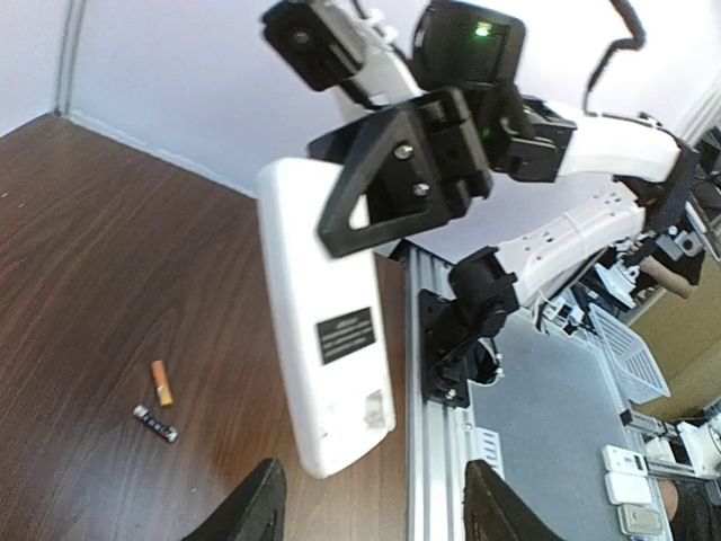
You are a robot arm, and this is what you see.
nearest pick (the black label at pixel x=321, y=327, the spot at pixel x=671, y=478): The black label at pixel x=321, y=327.
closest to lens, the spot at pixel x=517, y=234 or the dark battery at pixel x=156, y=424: The dark battery at pixel x=156, y=424.
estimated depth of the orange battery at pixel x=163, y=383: 0.292 metres.
